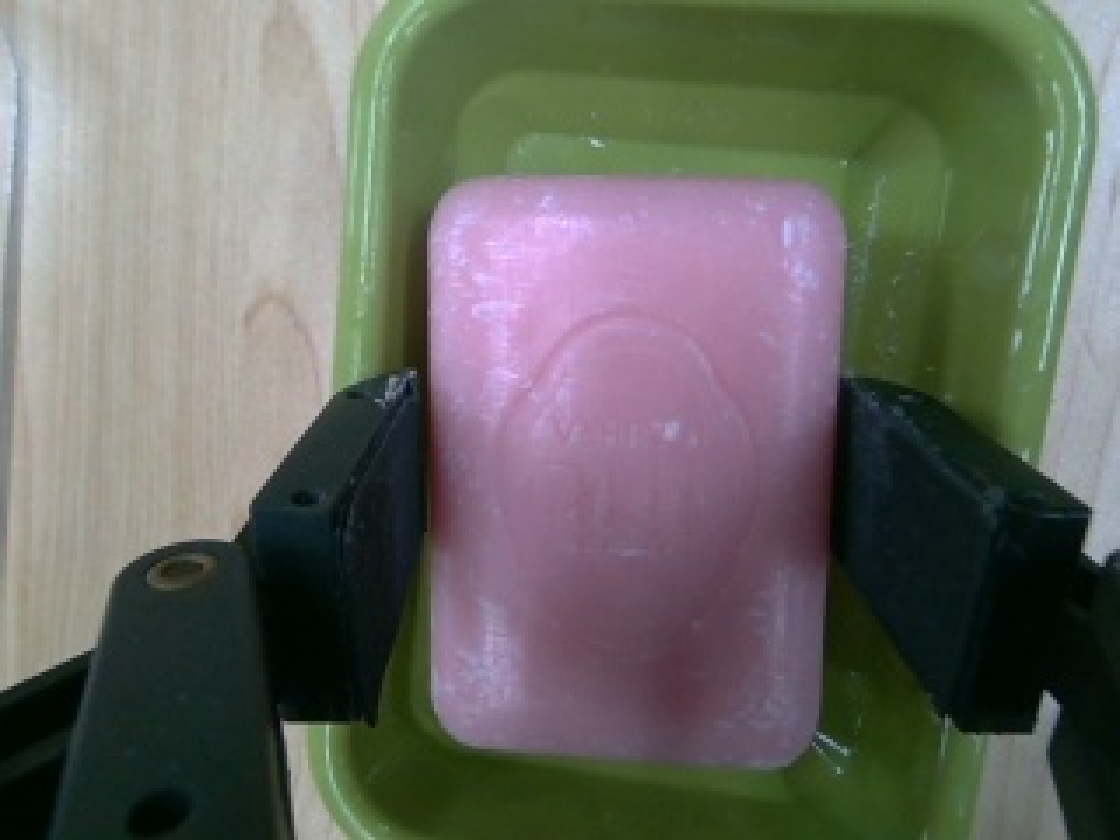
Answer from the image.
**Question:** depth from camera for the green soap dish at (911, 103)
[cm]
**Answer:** 10.5

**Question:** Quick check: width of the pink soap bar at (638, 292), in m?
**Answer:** 0.043

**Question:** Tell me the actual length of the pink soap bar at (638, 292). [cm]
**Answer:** 6.2

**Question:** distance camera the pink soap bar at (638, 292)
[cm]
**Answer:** 7.7

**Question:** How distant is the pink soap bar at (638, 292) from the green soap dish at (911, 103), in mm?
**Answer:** 59

